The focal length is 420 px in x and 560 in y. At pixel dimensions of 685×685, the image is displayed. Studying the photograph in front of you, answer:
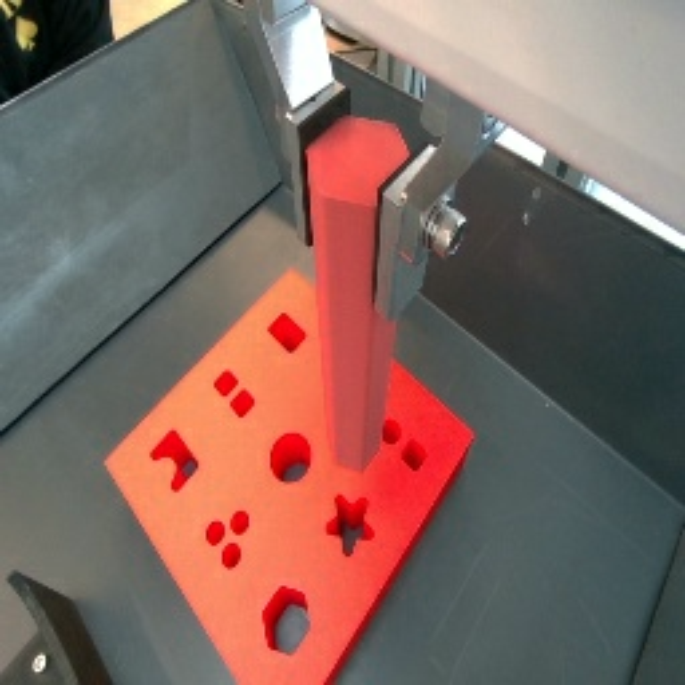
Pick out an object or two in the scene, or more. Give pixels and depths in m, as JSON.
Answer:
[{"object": "grip", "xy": [354, 183], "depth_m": 0.120}, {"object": "rod", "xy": [357, 322], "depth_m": 0.151}]

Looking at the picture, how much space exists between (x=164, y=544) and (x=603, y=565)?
1.188 feet

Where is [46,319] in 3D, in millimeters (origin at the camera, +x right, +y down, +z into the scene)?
(-314, -18, 451)

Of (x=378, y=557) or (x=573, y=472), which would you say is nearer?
(x=378, y=557)

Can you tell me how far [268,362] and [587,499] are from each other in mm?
306

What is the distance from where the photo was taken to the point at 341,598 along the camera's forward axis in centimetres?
30.3

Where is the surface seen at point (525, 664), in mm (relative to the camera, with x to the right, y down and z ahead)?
(148, 188, 320)

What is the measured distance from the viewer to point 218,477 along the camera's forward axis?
1.145 ft

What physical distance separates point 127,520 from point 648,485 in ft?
1.577

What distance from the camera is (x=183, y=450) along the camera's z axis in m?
0.386

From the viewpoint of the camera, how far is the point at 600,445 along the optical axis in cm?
39.7

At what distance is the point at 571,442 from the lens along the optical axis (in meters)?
0.399

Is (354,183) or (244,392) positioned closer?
(354,183)

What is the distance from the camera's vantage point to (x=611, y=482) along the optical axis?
14.98 inches

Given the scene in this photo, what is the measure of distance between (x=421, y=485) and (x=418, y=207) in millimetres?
261

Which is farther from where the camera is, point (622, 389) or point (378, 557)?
point (622, 389)

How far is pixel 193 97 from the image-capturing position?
0.529 metres

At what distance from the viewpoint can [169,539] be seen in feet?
1.072
